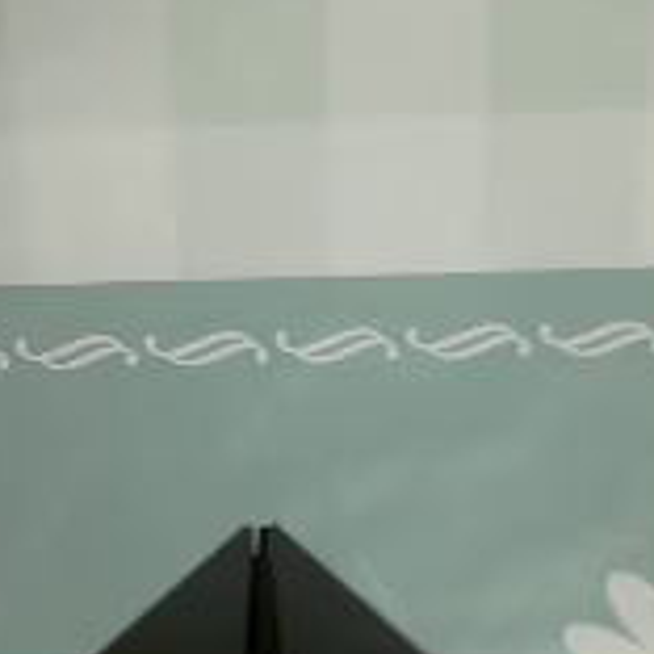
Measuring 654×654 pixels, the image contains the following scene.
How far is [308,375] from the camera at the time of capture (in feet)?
0.892

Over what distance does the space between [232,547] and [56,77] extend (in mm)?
139

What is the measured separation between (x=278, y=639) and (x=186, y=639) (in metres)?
0.027

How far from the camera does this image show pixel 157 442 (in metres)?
0.274

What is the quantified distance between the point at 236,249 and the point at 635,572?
0.152 m

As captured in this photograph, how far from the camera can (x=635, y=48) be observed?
259 mm

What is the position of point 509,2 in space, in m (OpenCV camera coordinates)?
(0.046, -0.083, 0.254)

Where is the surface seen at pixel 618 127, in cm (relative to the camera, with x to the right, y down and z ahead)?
(7.6, -5.2, 26.2)

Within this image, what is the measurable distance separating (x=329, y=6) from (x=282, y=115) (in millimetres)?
29

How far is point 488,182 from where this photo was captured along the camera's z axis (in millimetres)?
263

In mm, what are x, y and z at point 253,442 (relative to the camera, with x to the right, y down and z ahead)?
(-21, 33, 275)

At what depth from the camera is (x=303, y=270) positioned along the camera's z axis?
0.265 meters

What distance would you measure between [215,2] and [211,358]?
94 millimetres

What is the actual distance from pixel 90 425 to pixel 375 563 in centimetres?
9.4

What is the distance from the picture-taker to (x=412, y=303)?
0.269m

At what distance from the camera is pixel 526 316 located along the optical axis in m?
0.272

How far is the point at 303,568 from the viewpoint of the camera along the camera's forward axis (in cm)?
16.8

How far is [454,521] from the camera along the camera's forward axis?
0.935 ft
